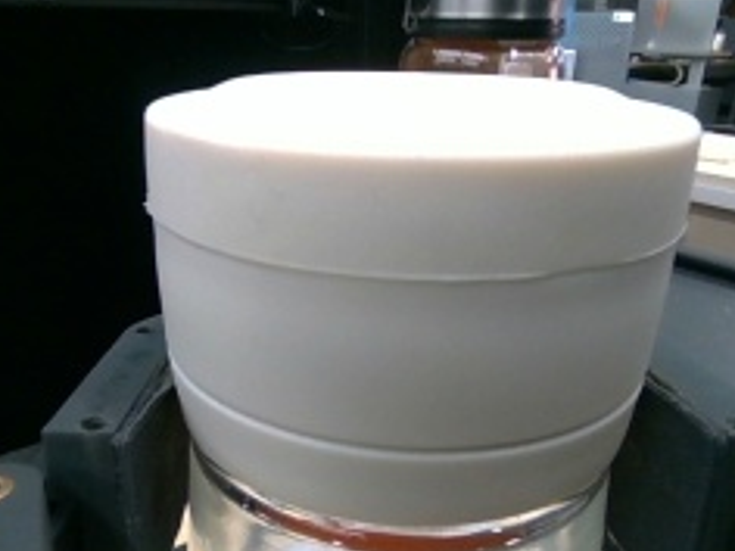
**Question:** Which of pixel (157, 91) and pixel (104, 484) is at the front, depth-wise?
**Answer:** pixel (104, 484)

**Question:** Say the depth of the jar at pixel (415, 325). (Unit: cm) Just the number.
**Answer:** 6

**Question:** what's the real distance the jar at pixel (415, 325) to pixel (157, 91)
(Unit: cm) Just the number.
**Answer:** 142

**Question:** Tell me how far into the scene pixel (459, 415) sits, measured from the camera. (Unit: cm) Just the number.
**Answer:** 6

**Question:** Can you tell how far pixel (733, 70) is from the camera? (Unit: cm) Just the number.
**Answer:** 477

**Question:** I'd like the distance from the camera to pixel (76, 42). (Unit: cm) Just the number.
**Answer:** 121

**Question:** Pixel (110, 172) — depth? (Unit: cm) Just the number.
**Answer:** 134

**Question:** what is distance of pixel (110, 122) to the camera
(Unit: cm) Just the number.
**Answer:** 131

